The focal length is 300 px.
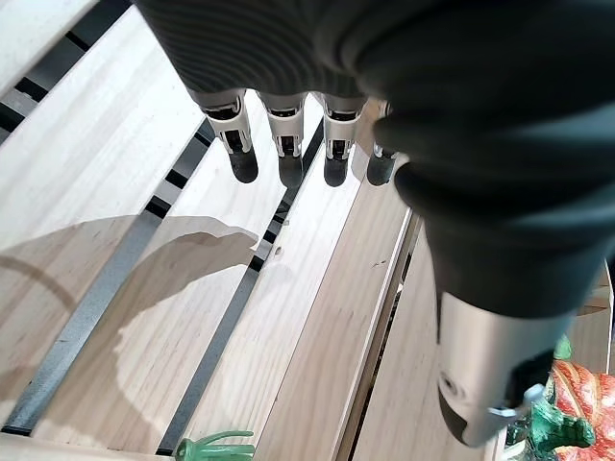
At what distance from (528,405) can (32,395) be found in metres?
0.182

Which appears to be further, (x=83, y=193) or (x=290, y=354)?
(x=290, y=354)

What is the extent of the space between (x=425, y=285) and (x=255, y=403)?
140mm

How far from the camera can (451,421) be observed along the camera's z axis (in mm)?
73

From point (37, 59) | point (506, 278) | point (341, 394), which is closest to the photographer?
point (506, 278)

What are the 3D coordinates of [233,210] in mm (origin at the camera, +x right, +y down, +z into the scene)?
(-52, -25, 198)

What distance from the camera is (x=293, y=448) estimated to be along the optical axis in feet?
0.626

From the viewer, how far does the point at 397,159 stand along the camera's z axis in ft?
0.499

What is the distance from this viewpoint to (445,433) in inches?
5.62

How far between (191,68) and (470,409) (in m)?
0.104

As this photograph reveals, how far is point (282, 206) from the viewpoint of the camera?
0.728 feet

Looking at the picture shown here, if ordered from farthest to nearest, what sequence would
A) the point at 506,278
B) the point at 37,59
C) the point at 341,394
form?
the point at 341,394 → the point at 37,59 → the point at 506,278

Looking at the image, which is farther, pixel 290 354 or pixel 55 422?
pixel 290 354

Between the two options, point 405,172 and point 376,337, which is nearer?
point 405,172

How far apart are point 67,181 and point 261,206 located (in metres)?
0.105

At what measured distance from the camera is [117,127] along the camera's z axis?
0.155 metres

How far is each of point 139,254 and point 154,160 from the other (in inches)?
2.06

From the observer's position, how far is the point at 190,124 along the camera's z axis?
180 mm

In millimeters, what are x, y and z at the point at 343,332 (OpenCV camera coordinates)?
(21, 59, 210)

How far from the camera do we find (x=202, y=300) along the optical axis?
0.185 metres

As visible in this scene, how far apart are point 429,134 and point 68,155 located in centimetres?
16.2

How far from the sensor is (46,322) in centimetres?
13.3

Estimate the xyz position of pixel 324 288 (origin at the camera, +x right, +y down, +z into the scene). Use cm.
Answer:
(0.9, 3.2, 24.1)
